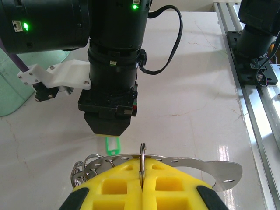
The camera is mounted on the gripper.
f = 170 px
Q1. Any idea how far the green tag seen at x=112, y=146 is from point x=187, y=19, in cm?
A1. 45.9 cm

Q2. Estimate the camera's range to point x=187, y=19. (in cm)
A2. 53.0 cm

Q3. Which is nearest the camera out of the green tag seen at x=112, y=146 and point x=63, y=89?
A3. Point x=63, y=89

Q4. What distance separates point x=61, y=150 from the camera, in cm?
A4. 27.8 cm

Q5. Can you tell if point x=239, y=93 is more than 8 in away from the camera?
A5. Yes

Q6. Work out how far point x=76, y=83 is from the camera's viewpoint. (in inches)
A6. 7.3 in

